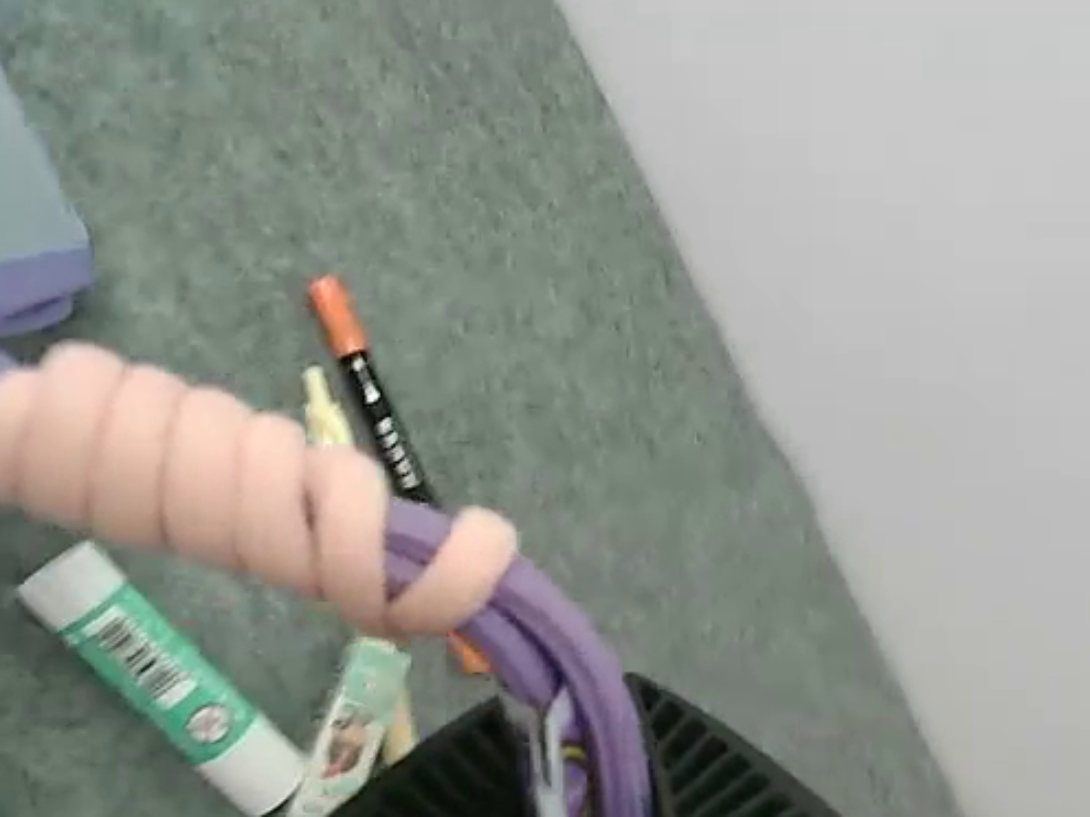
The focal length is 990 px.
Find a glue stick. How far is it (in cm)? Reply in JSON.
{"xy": [78, 591], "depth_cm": 23.5}
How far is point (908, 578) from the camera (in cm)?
54.5
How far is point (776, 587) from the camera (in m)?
0.50
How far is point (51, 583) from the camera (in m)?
0.23
